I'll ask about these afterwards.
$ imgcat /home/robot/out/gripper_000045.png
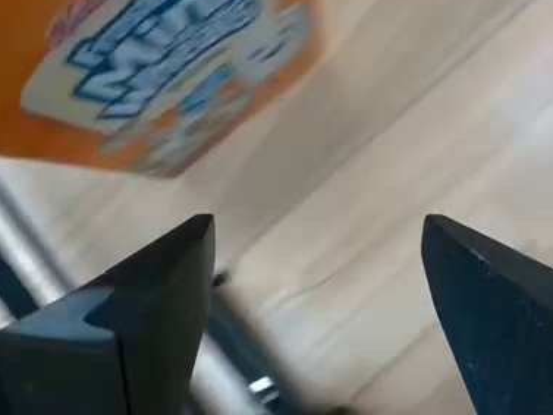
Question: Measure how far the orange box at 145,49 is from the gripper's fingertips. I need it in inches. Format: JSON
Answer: {"value_in": 2.2}

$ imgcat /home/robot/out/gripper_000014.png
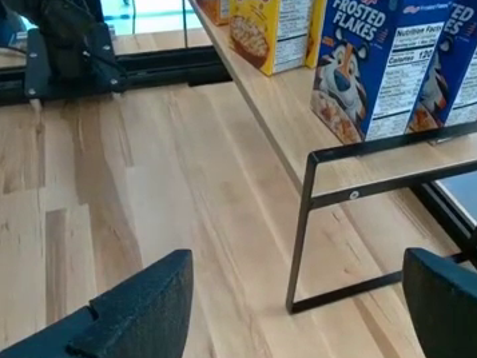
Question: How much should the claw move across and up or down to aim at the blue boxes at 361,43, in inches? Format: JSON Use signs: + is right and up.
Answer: {"right_in": 2.1, "up_in": 1.9}

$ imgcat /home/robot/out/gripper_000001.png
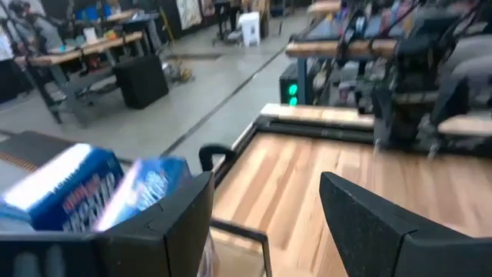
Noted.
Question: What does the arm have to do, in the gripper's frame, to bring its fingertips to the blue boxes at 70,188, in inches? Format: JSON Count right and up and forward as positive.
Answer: {"right_in": -5.2, "up_in": -1.3, "forward_in": 2.0}

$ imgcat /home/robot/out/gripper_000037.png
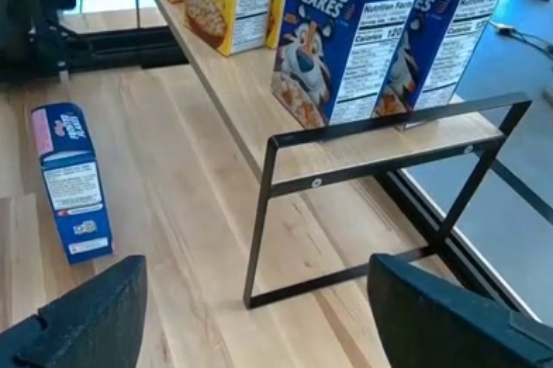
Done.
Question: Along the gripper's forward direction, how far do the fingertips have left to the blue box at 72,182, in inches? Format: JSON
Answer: {"value_in": 9.0}

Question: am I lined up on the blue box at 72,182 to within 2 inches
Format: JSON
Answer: {"value": false}

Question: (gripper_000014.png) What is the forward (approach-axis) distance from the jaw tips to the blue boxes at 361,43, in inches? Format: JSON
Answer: {"value_in": 8.1}

